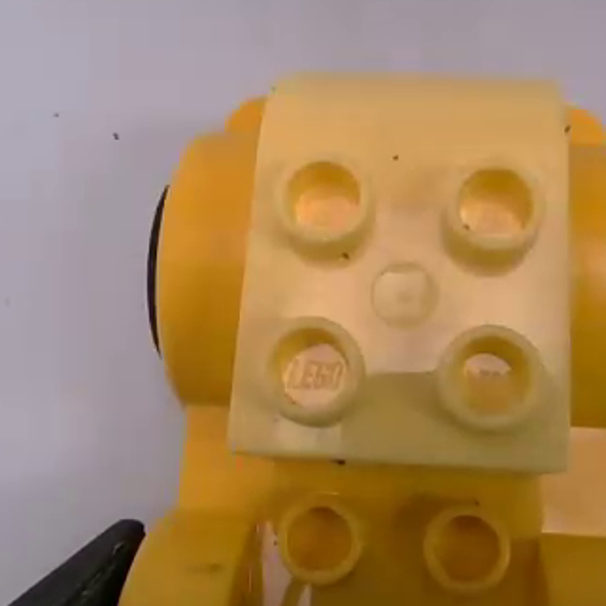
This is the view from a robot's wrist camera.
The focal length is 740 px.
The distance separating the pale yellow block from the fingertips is 1.7 inches.
